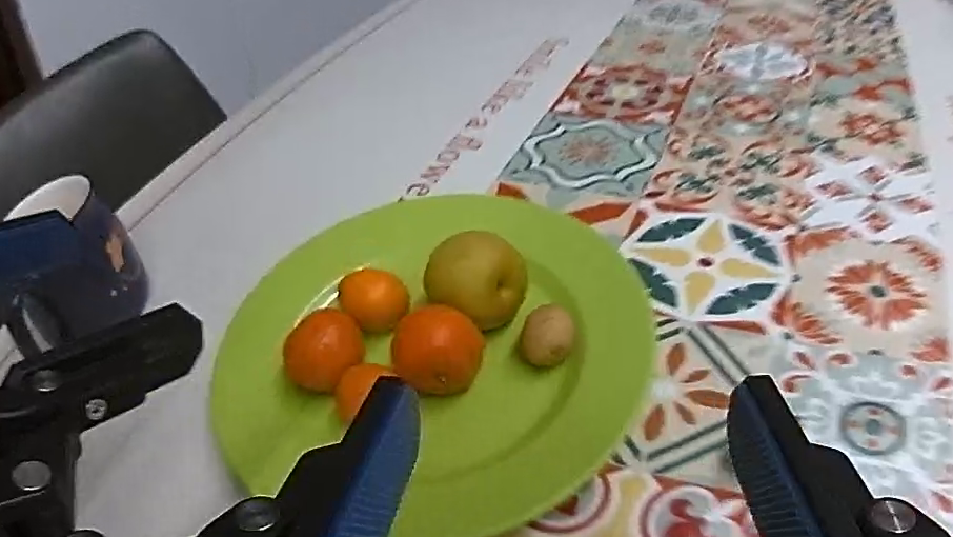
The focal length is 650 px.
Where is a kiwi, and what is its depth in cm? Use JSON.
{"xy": [546, 334], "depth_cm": 29.0}
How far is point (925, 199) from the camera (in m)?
0.39
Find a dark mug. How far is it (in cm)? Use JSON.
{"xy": [90, 256], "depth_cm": 29.9}
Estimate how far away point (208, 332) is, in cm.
33.5
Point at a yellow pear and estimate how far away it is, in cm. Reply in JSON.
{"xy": [475, 279], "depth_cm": 29.7}
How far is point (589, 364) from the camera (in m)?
0.29
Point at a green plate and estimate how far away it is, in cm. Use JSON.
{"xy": [501, 468], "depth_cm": 25.1}
